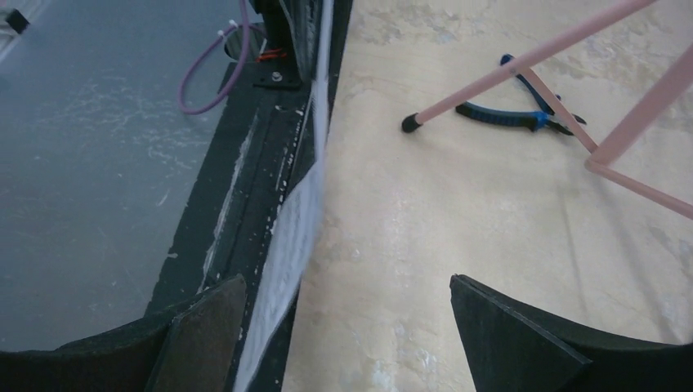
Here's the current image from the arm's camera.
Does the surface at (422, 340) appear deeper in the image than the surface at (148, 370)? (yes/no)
Yes.
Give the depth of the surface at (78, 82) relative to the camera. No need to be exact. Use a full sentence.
The camera is separated from the surface at (78, 82) by 521 millimetres.
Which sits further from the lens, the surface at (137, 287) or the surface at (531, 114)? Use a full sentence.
Measured from the camera, the farther of the surface at (531, 114) and the surface at (137, 287) is the surface at (531, 114).
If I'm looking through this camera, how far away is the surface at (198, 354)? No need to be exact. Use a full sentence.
The distance from the camera to the surface at (198, 354) is 100 millimetres.
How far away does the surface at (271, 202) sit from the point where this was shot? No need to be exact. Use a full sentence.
From the look of it, the surface at (271, 202) is 412 millimetres from the camera.
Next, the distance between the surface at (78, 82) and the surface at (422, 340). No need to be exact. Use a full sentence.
The vector from the surface at (78, 82) to the surface at (422, 340) has a length of 595 millimetres.
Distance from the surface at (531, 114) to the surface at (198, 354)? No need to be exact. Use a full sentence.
A string stretched from the surface at (198, 354) to the surface at (531, 114) would measure 447 millimetres.
